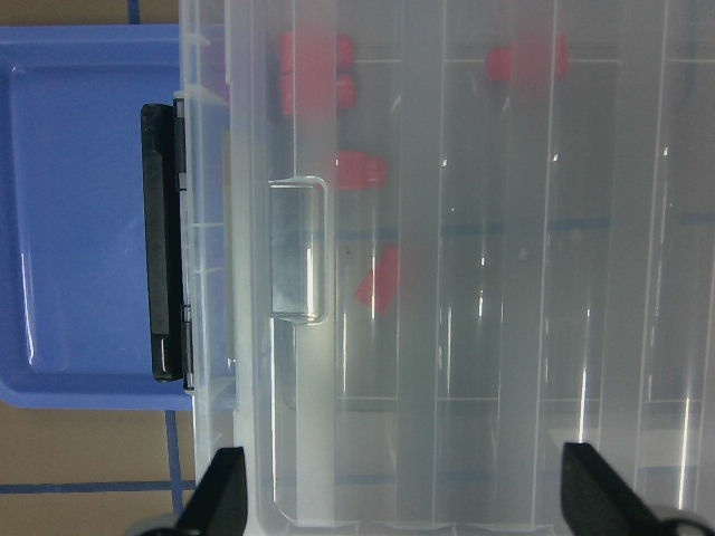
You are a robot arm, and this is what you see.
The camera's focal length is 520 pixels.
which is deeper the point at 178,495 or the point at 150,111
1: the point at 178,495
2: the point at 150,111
1
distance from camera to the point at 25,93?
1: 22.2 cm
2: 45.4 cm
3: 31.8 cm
2
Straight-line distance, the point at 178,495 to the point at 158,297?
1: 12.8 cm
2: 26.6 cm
2
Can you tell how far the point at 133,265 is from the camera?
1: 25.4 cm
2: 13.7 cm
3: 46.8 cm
3
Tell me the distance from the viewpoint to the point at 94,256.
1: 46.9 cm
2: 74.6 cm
1
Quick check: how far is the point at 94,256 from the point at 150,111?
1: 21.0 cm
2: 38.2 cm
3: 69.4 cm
1
